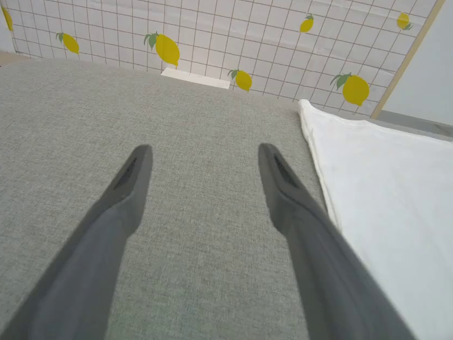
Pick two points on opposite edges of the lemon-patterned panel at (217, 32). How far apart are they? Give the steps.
Actual size ~ 127.8 cm
Edge pixels: (14, 32), (420, 32)
Size in pixels = 420 - 14 = 406 px
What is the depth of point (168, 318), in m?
0.14
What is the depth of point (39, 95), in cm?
30.2
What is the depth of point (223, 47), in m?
0.83
